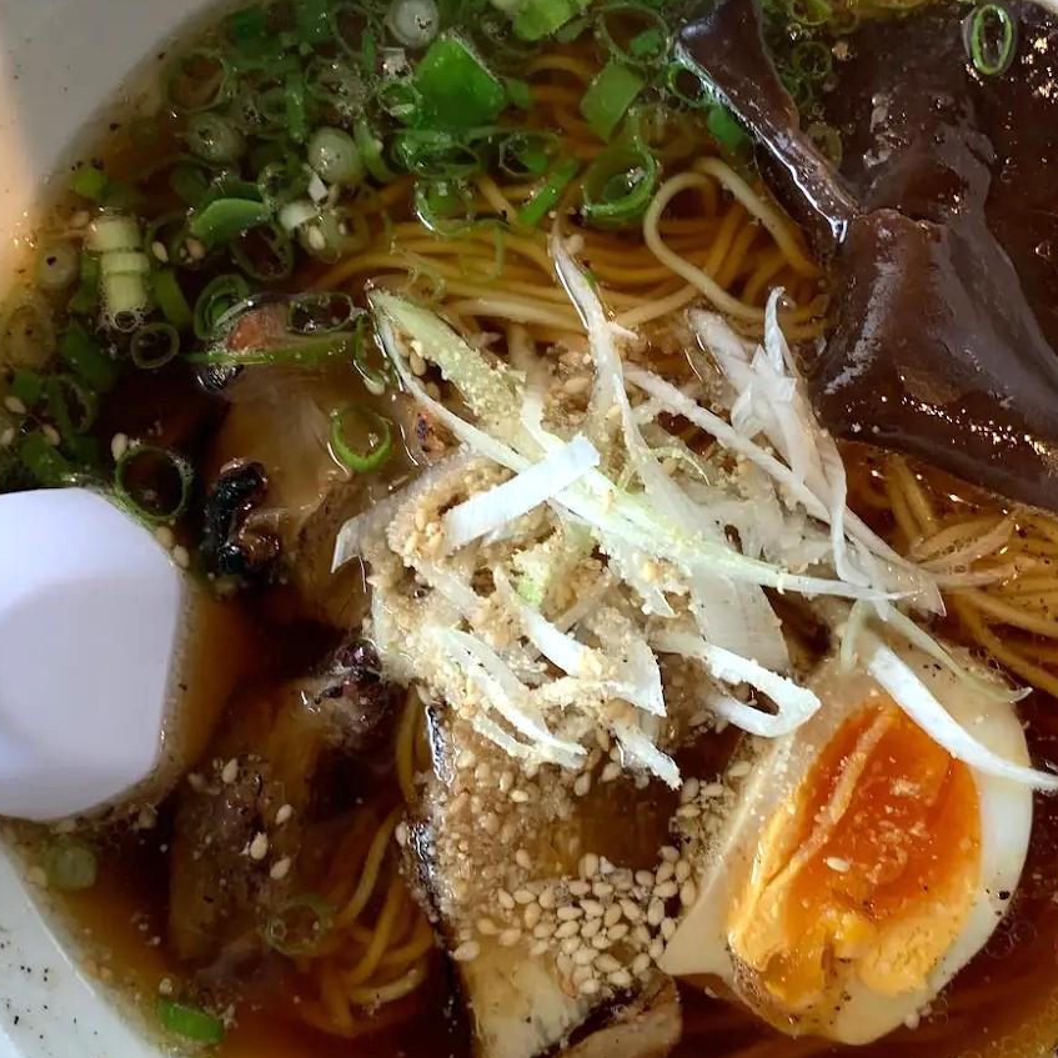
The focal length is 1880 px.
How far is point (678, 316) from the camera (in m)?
0.245
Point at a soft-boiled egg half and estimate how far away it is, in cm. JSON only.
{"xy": [861, 861], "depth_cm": 22.5}
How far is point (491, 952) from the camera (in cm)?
23.7
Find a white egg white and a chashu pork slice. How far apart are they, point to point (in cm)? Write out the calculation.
White egg white: at (788, 776), depth: about 22.9 cm
Chashu pork slice: at (532, 893), depth: about 23.6 cm
Offset in the image plane: about 3.5 cm
Depth offset = 23.6 - 22.9 = 0.7 cm
Straight-line distance = sqrt(offset in the image plane^2 + depth offset^2) = sqrt(3.5^2 + 0.7^2) = 3.6 cm
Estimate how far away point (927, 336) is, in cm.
22.8
